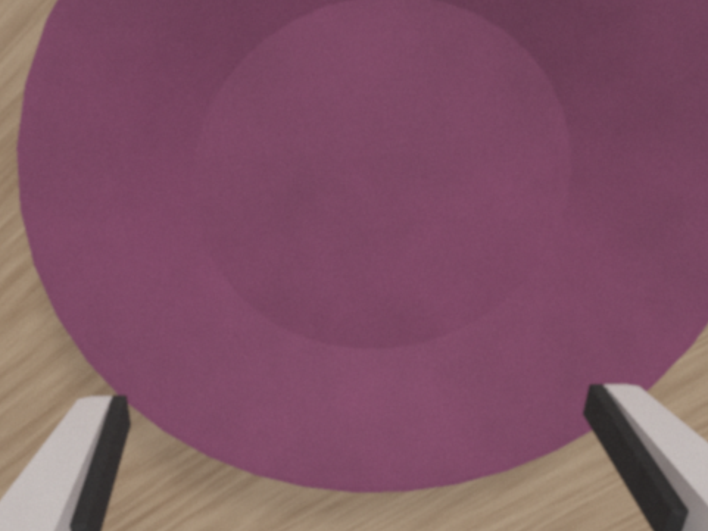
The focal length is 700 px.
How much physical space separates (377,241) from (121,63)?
0.246 feet

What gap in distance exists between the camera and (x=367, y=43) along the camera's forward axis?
0.155 meters

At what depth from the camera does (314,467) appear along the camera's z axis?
191 millimetres

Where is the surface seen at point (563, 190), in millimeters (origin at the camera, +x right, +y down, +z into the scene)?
(50, -18, 175)

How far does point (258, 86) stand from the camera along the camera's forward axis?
0.518 feet

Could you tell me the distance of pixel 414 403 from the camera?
19.5 cm

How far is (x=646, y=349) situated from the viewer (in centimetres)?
17.9

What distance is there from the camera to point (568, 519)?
0.775ft

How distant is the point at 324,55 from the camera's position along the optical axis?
0.156m

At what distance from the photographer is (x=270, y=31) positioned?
15.2cm

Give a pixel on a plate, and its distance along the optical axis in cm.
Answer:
(393, 180), 17.1 cm

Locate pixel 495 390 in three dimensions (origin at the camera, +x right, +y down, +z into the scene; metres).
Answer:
(0.038, 0.034, 0.192)
